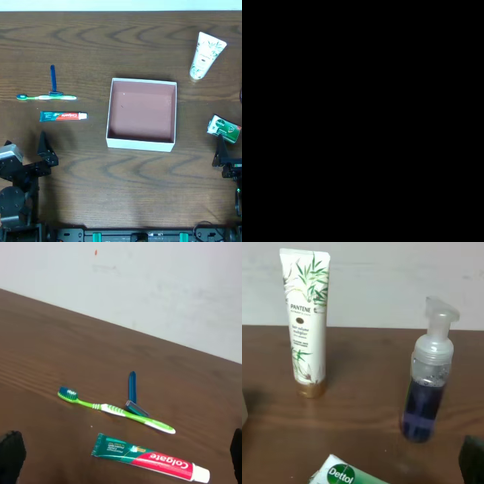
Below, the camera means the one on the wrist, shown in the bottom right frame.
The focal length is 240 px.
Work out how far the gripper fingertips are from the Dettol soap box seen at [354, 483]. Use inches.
6.0in, roughly.
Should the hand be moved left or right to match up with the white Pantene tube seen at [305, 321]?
The white Pantene tube seen at [305, 321]? left.
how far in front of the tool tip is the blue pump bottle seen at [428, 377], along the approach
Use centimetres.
Still 15.8cm.
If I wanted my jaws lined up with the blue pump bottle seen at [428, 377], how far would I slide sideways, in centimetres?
Roughly 9.3cm to the right for the blue pump bottle seen at [428, 377].
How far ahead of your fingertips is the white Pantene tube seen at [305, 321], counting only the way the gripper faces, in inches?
Around 9.5in to go.
